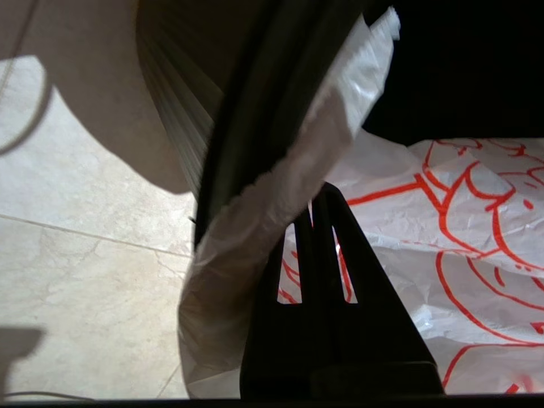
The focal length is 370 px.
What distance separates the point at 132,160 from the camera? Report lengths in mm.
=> Estimated at 351 millimetres.
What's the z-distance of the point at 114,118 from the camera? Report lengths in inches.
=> 12.8 inches or so.
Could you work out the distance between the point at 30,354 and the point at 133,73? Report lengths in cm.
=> Approximately 32.9 centimetres.
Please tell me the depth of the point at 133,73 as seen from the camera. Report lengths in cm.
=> It's about 31.5 centimetres away.
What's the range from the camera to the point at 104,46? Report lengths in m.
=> Close to 0.295 metres.
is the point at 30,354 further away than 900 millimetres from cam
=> no
